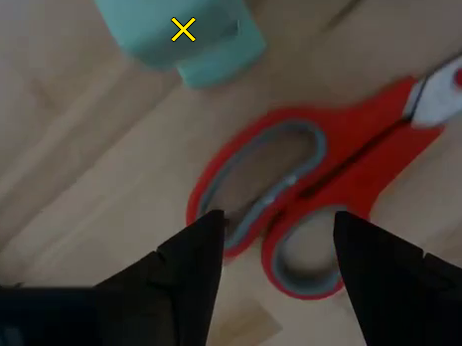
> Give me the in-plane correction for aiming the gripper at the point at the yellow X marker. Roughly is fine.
3 cm to the left / 6 cm up.
